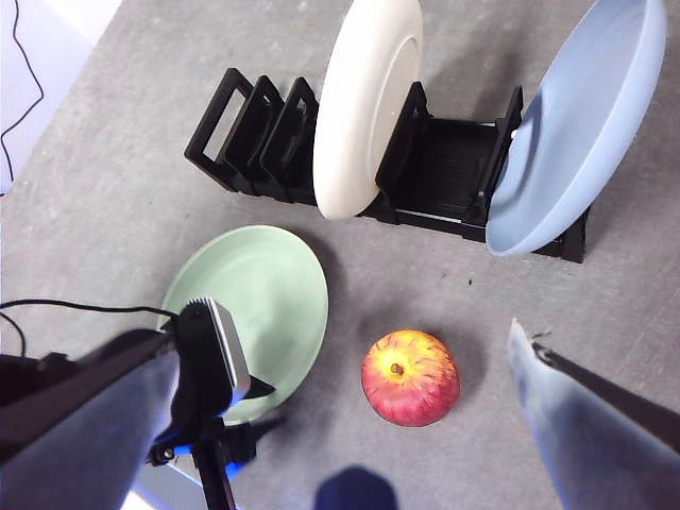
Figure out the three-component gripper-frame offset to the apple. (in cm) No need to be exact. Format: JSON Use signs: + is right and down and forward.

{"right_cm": 5, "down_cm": 14, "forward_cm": 17}

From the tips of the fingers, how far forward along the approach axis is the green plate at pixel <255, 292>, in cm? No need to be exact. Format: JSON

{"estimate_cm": 35}

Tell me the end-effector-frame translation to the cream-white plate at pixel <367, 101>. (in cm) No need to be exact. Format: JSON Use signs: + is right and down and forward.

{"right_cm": 1, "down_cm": -5, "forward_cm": 23}

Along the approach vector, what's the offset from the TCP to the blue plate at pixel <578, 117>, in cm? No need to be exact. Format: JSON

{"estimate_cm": 26}

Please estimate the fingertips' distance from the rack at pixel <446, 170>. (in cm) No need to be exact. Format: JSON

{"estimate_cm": 36}

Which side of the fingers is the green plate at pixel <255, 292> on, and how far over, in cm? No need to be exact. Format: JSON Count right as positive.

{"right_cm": -10}

